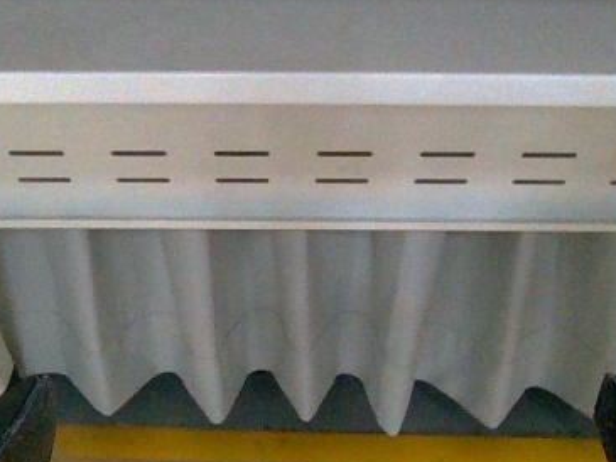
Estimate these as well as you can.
how about the spot at pixel (610, 343), is it farther than 400 mm from the camera
True or false?
True

How much distance separates the camera from the spot at pixel (17, 292)? (Unit: millimeters)
It's 718 mm away.

Please tell me whether the spot at pixel (341, 182) or the spot at pixel (75, 329) is farther from the camera.
The spot at pixel (75, 329).

Tell me the distance from the viewpoint to the spot at pixel (535, 167). (Unit: millimeters)
Estimated at 573 mm.

How far does the spot at pixel (4, 351) lie from the point of view of this shot? (Unit: millimeters)
I'd estimate 693 mm.

What depth would a depth sensor at the camera report for the spot at pixel (41, 344)? (Unit: millimeters)
Looks like 759 mm.

